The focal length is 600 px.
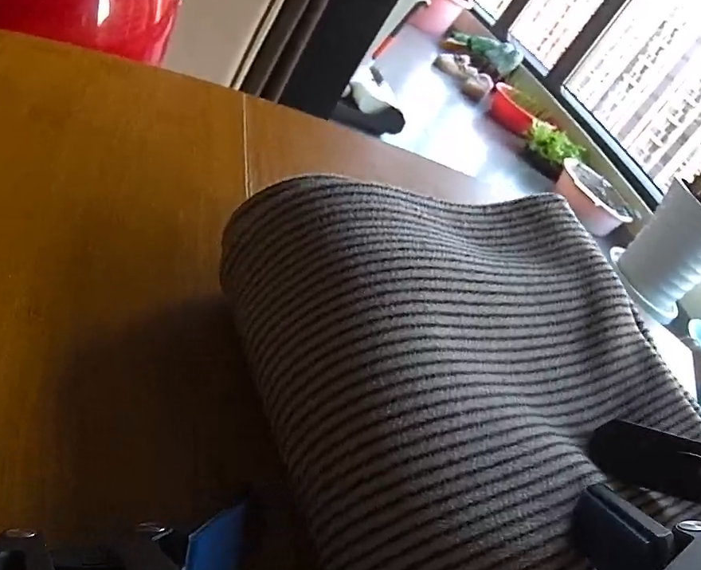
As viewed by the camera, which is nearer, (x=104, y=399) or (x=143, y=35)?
(x=104, y=399)

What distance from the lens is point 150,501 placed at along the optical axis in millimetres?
157

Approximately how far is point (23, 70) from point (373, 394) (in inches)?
10.61

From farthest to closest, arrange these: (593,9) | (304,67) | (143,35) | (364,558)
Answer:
(593,9) → (304,67) → (143,35) → (364,558)

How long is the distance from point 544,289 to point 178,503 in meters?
0.14

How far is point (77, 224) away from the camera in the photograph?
21.9 cm

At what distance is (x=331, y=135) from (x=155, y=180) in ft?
0.48

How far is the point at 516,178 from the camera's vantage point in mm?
2168

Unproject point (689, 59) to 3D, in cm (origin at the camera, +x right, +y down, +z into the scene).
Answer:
(144.3, -104.2, 218.7)

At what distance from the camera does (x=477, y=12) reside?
11.500 feet

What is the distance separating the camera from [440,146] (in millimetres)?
2033

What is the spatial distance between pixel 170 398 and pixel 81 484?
0.145 feet

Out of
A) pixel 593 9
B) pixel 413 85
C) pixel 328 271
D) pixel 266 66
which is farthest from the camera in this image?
pixel 593 9

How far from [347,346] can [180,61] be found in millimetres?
675

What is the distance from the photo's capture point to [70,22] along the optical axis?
355mm

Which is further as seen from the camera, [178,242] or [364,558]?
[178,242]

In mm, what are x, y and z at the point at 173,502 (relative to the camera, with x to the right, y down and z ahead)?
(-53, 61, 160)

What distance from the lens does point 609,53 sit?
2605mm

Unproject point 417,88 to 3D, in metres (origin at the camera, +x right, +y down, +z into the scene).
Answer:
(0.258, -0.813, 2.365)

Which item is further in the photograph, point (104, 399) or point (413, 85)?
point (413, 85)

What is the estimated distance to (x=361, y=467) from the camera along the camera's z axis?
13.7 centimetres

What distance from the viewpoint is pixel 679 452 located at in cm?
15.4

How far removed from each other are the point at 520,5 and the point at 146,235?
360.9cm
